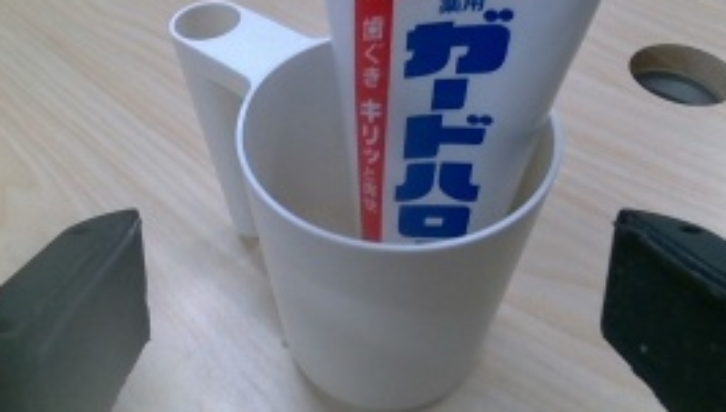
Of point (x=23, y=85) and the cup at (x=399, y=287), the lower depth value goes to the cup at (x=399, y=287).
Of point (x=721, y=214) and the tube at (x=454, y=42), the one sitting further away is point (x=721, y=214).
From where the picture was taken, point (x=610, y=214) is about 24.7 cm away.
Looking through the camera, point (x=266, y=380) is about 20.2 cm away.
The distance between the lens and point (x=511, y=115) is 12.7 cm.
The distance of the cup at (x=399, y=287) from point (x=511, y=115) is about 4.3 cm.
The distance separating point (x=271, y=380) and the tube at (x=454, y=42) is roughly 13.6 cm.
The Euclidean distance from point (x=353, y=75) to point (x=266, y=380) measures 12.3 cm.
